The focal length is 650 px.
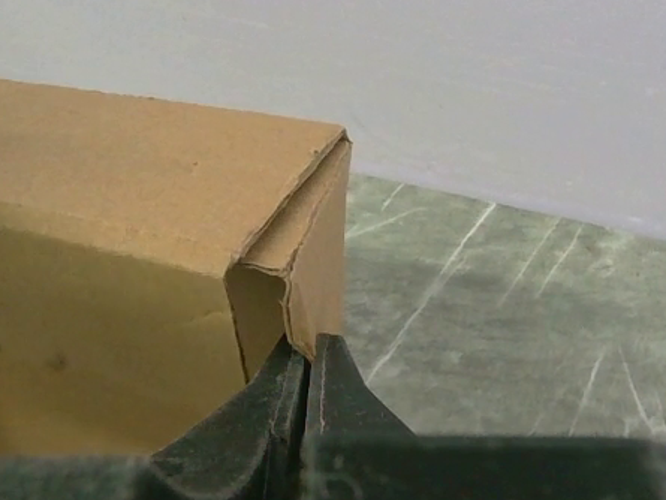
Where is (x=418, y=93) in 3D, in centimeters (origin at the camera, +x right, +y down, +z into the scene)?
(5.7, -10.5, 43.8)

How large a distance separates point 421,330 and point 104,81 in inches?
12.89

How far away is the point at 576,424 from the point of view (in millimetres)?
367

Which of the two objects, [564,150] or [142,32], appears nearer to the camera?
[564,150]

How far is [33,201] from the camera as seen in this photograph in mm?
123

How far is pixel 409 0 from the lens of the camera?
392mm

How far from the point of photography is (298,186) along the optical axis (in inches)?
5.17

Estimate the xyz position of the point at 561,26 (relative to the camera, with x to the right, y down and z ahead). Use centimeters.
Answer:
(13.1, -12.8, 37.2)

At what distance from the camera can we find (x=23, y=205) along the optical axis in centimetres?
12.2

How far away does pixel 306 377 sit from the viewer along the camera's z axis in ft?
0.370

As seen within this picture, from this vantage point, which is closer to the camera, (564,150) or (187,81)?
(564,150)

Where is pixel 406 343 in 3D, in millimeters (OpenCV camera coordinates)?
(46, 59, 405)

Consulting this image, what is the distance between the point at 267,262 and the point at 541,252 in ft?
1.200

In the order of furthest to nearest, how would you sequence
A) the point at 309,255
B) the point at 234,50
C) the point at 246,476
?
the point at 234,50, the point at 309,255, the point at 246,476

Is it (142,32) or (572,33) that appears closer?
(572,33)

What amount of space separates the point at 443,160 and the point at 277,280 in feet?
1.230

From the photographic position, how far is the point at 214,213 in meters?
0.121

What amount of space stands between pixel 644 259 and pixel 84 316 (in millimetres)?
402

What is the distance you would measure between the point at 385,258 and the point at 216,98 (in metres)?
0.184

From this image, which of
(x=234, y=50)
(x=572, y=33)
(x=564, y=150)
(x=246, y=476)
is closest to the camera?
(x=246, y=476)

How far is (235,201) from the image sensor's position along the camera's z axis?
12.5cm

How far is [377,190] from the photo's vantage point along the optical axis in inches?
19.16
